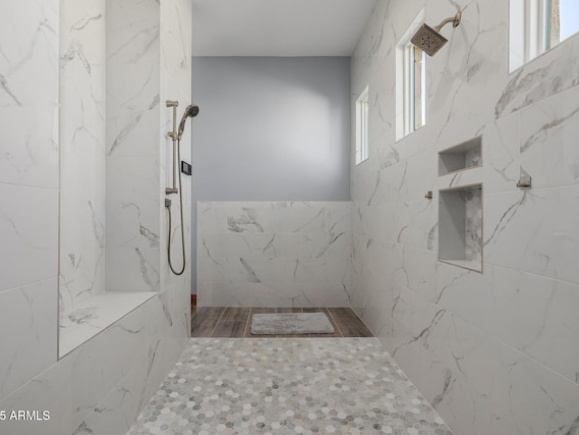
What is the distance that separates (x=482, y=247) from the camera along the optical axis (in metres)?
1.32

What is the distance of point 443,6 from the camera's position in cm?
165

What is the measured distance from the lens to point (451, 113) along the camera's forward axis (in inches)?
62.2

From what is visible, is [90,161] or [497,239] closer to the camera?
[497,239]

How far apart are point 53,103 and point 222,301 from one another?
294cm

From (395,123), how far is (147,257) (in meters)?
1.78

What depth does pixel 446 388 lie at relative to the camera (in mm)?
1595

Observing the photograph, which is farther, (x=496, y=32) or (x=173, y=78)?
(x=173, y=78)

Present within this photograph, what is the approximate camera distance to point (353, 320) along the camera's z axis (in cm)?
328

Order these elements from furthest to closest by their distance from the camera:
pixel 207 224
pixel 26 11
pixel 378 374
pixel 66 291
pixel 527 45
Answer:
pixel 207 224
pixel 378 374
pixel 66 291
pixel 527 45
pixel 26 11

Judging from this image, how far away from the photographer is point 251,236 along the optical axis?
375 centimetres

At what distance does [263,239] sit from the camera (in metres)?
3.74

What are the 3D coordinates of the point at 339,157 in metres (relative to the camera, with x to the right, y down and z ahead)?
(0.55, -0.66, 3.83)

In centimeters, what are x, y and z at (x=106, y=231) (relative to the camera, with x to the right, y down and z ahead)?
(-103, 8, 202)

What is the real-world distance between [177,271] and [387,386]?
1488 mm

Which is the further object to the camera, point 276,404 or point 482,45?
point 276,404

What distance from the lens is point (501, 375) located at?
1184 millimetres

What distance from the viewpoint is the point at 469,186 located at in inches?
57.7

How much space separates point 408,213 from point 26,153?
181 cm

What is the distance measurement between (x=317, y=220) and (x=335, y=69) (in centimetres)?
166

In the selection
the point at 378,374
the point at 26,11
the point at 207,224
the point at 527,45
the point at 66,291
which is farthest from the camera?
the point at 207,224

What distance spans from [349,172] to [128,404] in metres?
2.94

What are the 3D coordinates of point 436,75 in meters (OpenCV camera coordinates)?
(0.73, -0.71, 1.73)
